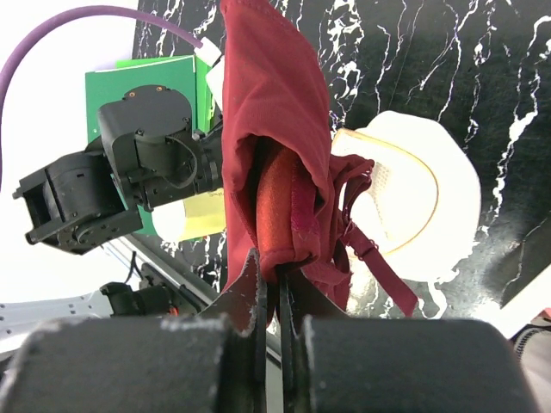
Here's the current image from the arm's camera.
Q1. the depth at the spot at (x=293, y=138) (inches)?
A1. That's 4.4 inches.

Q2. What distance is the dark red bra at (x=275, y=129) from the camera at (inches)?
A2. It's 4.3 inches away.

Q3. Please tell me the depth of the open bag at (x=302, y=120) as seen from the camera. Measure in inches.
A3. The camera is 4.7 inches from the open bag at (x=302, y=120).

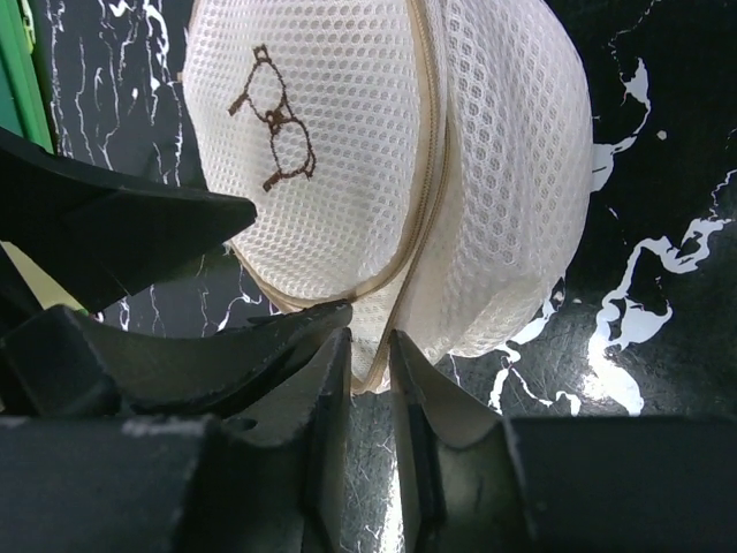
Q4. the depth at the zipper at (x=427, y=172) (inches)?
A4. That's 5.4 inches.

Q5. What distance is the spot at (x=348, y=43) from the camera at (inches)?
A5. It's 6.1 inches away.

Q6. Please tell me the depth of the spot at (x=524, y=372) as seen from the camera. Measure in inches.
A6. The camera is 7.8 inches from the spot at (x=524, y=372).

